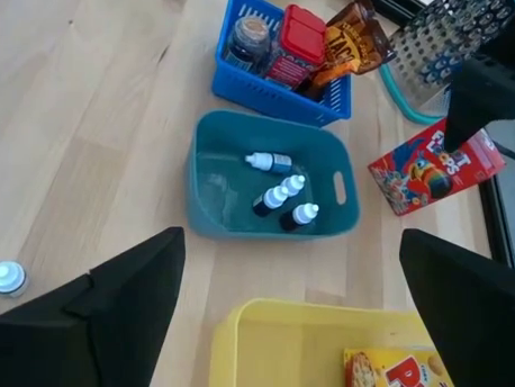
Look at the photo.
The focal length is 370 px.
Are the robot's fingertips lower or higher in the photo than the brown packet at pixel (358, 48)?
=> The robot's fingertips are lower in the photo.
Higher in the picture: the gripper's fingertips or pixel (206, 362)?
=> The gripper's fingertips are higher in the picture.
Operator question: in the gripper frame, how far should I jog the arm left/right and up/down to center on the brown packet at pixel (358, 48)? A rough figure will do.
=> The gripper should go 9 cm right and 5 cm up.
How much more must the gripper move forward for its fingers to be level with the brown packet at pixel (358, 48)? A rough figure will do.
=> 31 cm ahead.
